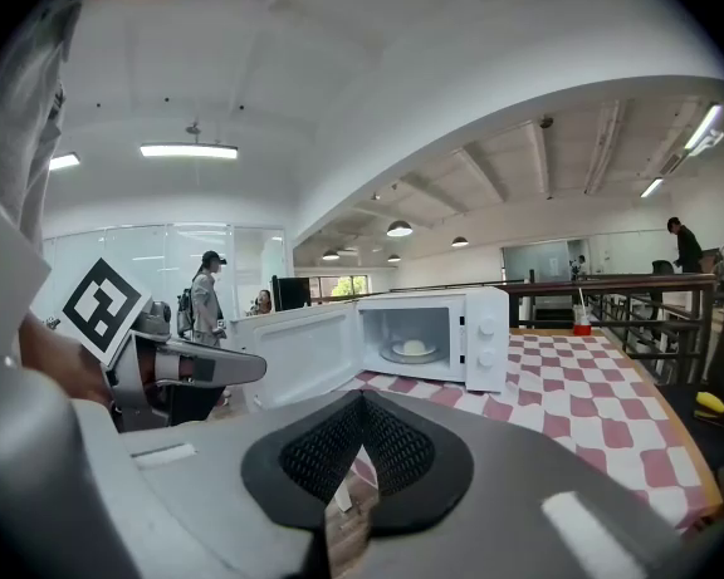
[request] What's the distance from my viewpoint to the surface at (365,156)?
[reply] The depth is 190.1 cm.
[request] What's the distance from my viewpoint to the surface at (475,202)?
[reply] The depth is 470.7 cm.
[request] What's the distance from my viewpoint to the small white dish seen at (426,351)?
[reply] The depth is 60.6 cm.
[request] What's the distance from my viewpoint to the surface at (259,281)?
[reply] The depth is 323.2 cm.
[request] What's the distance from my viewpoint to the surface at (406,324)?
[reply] The depth is 69.6 cm.
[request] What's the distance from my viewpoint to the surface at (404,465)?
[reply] The depth is 6.5 cm.
